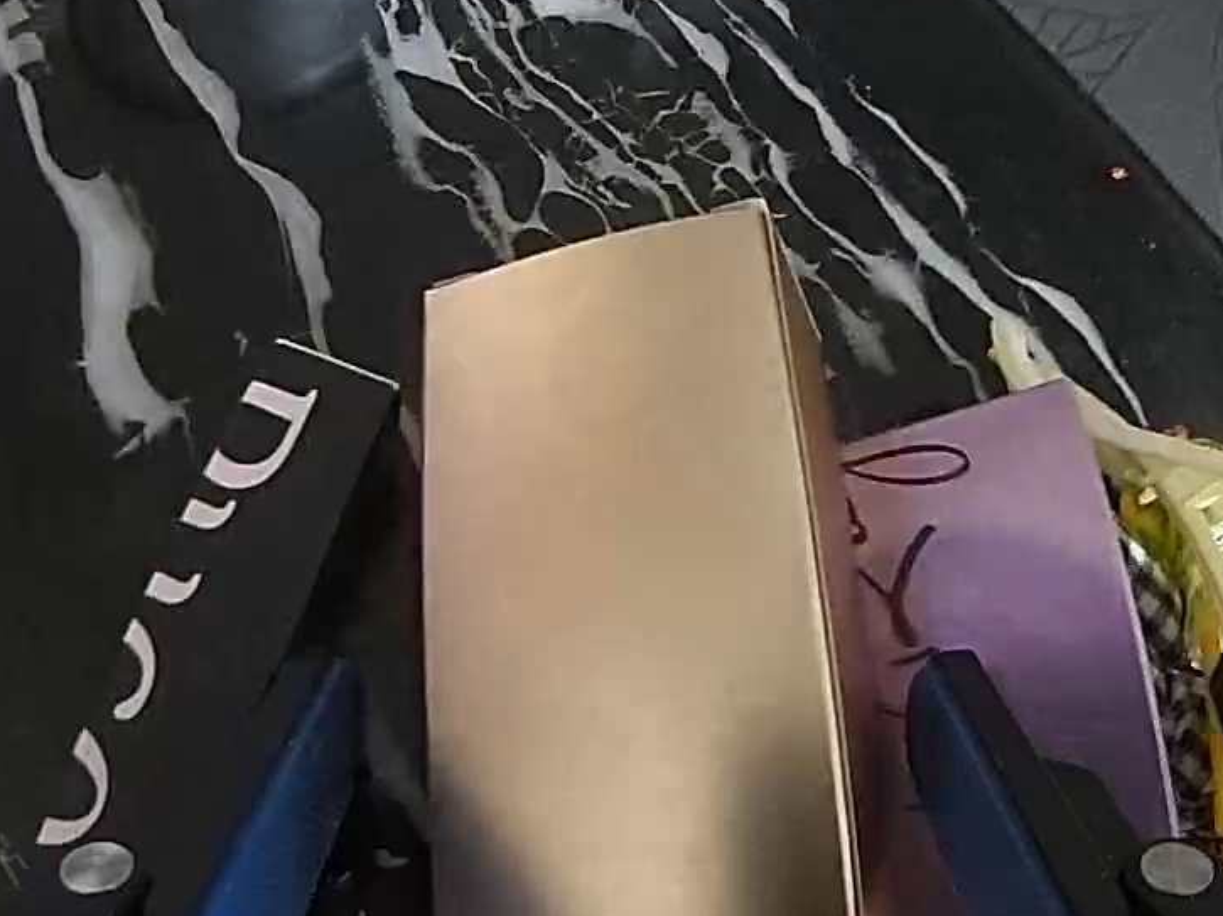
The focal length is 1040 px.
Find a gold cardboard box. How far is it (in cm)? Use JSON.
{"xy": [662, 783], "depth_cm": 9.1}
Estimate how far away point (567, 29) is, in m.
0.196
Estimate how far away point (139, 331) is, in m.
0.150
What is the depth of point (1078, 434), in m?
0.128
